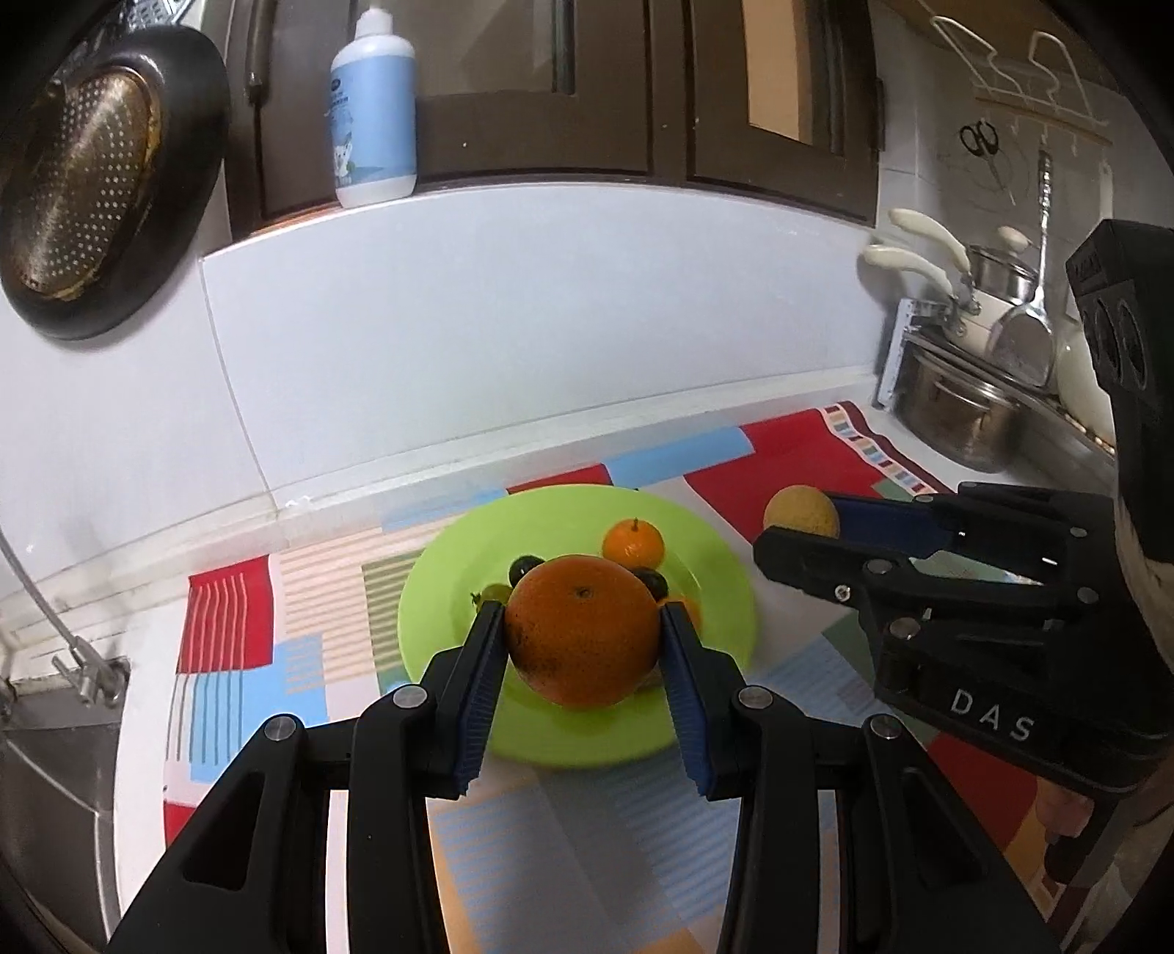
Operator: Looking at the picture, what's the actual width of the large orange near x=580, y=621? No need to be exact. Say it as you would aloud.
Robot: four centimetres
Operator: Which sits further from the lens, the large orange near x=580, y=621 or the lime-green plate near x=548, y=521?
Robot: the lime-green plate
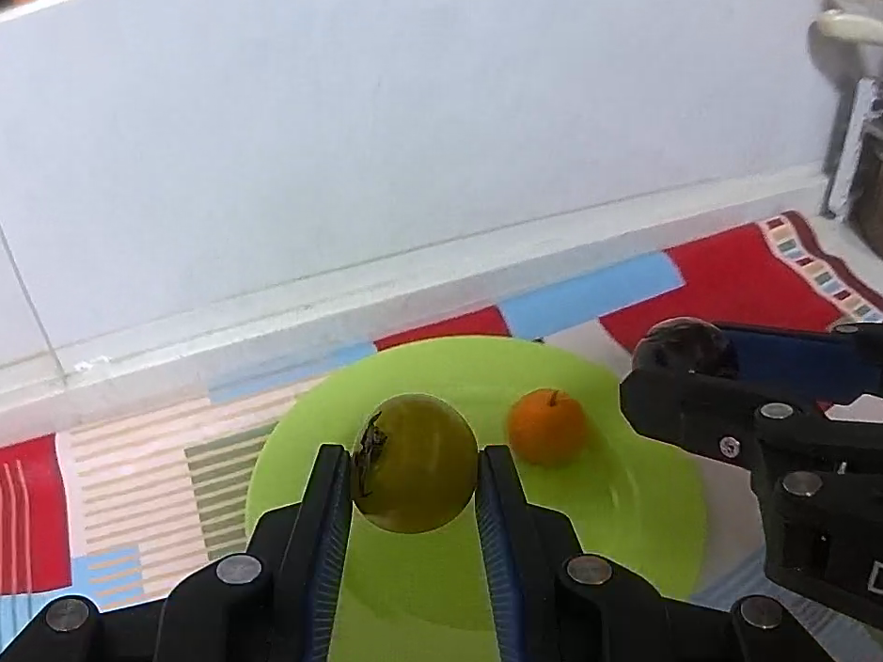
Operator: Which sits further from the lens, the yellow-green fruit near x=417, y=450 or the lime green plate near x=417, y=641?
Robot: the lime green plate
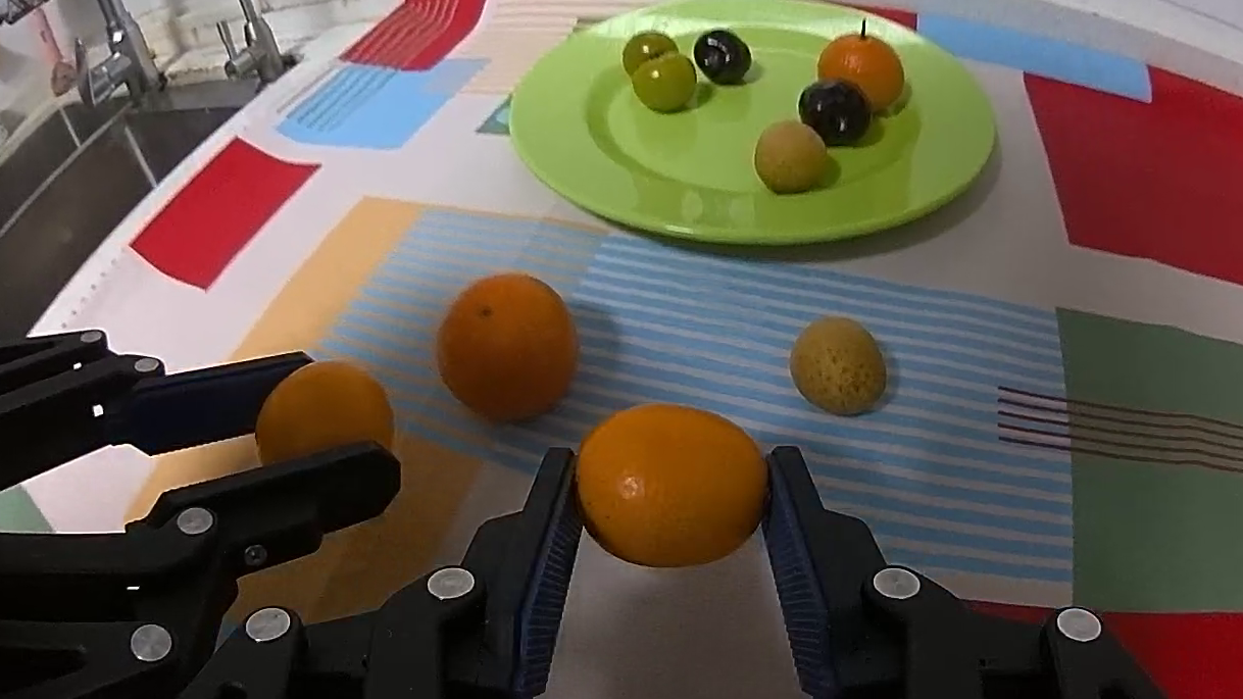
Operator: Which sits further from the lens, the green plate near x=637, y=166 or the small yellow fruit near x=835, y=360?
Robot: the green plate
